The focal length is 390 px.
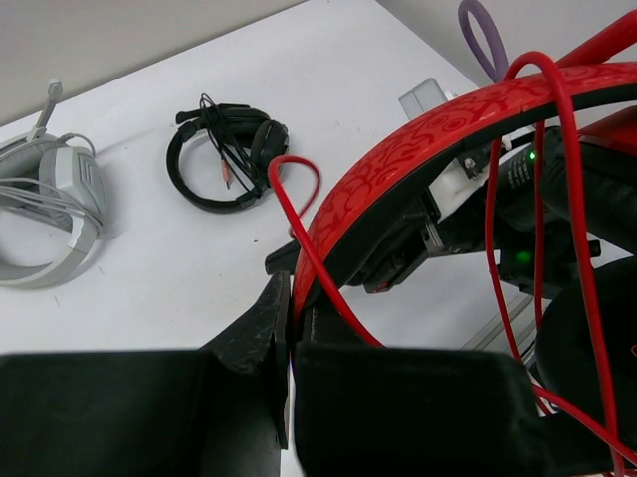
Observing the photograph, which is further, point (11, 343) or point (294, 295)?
point (11, 343)

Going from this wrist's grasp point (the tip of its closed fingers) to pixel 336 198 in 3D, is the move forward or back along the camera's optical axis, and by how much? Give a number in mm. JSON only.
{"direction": "back", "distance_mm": 36}

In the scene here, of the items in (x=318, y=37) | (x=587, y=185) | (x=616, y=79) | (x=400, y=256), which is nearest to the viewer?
(x=616, y=79)

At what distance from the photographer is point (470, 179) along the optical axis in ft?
0.798

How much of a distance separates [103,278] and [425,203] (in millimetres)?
458

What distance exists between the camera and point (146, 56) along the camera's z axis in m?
0.682

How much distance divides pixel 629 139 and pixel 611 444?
11.0 centimetres

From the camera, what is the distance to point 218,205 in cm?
56.1

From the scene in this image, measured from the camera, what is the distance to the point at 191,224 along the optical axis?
1.876 ft

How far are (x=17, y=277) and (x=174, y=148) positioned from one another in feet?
0.853

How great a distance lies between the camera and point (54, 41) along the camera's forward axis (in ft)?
1.864

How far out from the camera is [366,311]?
0.541 m

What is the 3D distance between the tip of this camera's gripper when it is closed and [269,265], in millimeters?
160

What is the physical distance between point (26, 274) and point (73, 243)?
0.220 feet

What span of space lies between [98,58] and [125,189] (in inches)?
9.20

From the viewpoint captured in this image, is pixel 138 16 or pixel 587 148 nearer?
pixel 587 148

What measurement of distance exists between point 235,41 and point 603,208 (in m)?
0.768

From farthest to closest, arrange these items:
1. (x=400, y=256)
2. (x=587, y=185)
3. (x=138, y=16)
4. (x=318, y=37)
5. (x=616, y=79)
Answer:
(x=318, y=37) > (x=138, y=16) > (x=400, y=256) > (x=587, y=185) > (x=616, y=79)

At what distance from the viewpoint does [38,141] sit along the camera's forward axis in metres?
0.501

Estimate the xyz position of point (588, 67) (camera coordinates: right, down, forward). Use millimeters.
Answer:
(68, -44, 98)

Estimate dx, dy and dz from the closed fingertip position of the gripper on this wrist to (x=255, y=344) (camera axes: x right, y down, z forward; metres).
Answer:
(-0.007, 0.005, -0.067)

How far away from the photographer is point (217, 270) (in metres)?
0.546

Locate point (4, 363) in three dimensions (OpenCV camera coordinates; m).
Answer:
(-0.028, 0.011, 0.034)

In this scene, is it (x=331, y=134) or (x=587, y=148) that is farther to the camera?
(x=331, y=134)

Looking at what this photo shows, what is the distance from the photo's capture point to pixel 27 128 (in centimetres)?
61.5

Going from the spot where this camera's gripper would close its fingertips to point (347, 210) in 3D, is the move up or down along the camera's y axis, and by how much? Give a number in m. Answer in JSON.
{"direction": "up", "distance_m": 0.025}

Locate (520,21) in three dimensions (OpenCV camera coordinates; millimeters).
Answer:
(347, -380, 665)
